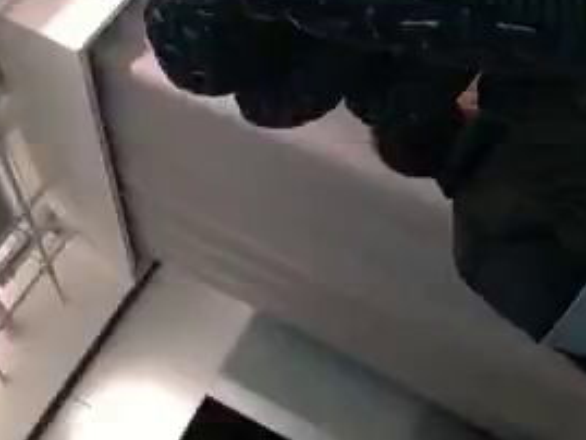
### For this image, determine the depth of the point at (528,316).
1.50 metres

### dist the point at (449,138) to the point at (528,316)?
0.34 metres

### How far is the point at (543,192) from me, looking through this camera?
1.37 metres

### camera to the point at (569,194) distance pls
1.33 metres

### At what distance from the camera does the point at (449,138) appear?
1.55 metres

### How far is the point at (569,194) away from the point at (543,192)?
0.05 metres

